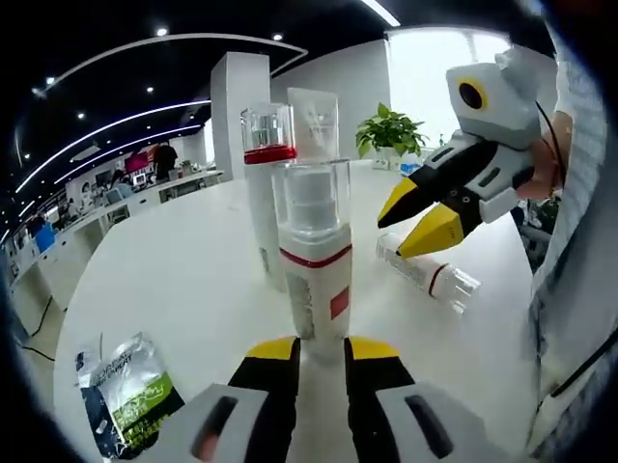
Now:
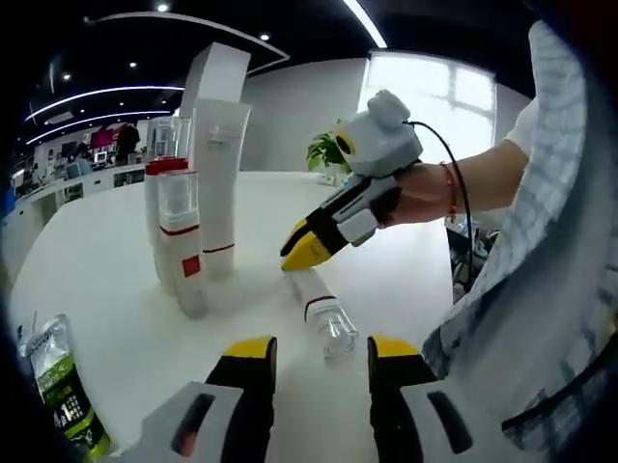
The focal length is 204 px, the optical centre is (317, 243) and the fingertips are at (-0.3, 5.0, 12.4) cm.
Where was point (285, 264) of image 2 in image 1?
[404, 247]
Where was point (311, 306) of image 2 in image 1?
[439, 274]
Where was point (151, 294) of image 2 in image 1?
[256, 290]
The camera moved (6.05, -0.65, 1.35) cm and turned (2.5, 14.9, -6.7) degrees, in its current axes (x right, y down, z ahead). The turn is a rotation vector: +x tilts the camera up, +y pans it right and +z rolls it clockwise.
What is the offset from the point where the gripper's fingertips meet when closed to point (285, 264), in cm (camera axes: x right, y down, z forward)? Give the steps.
Same point in image 1: (404, 247)
Lens distortion: too large to triangulate
Estimated depth ≈ 19.0 cm
Right of the camera = (x - centre x) · depth / focal length = (285 - 317) · 19.0 / 204 = -3.0 cm
Down from the camera = (y - centre y) · depth / focal length = (264 - 243) · 19.0 / 204 = 2.0 cm
From the fingertips = (right, down, depth) - fingertips = (-3.0, 2.0, 19.0) - (-0.3, 5.0, 12.4) = (-2.7, -3.0, 6.6) cm
Between the fingers? no
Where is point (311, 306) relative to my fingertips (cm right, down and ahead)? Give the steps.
Same point in image 1: (439, 274)
Lens distortion: too large to triangulate
Estimated depth ≈ 16.1 cm
Right of the camera = (x - centre x) · depth / focal length = (311 - 317) · 16.1 / 204 = -0.5 cm
Down from the camera = (y - centre y) · depth / focal length = (306 - 243) · 16.1 / 204 = 5.0 cm
From the fingertips = (right, down, depth) - fingertips = (-0.5, 5.0, 16.1) - (-0.3, 5.0, 12.4) = (-0.2, 0.0, 3.7) cm
Between the fingers? no
